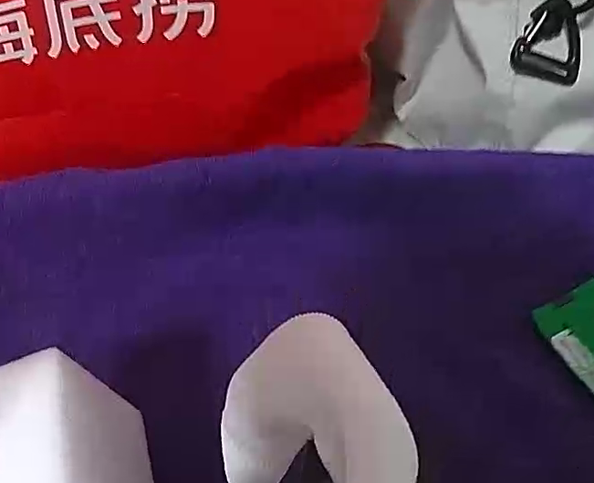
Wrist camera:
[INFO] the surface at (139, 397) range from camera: 182 mm
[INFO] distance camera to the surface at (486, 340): 207 mm
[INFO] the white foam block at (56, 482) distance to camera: 103 mm
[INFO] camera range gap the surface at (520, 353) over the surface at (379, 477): 111 mm
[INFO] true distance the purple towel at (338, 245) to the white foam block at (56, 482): 148 mm
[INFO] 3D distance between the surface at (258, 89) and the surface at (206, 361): 105 mm
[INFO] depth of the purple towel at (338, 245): 225 mm
